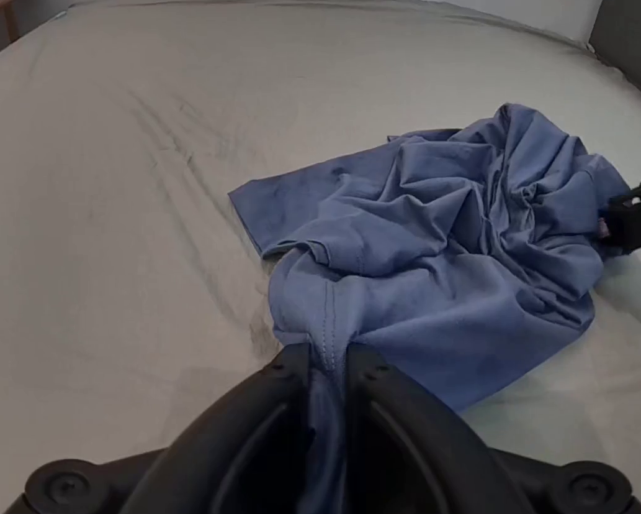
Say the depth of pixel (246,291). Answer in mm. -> 252 millimeters or so.
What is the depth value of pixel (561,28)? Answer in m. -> It's roughly 1.037 meters from the lens.
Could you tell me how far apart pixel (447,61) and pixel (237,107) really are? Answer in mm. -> ~436 millimeters
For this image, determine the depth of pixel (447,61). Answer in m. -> 0.577 meters, roughly.
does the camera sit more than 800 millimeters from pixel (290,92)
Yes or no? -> no
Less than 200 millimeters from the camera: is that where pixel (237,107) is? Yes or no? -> no
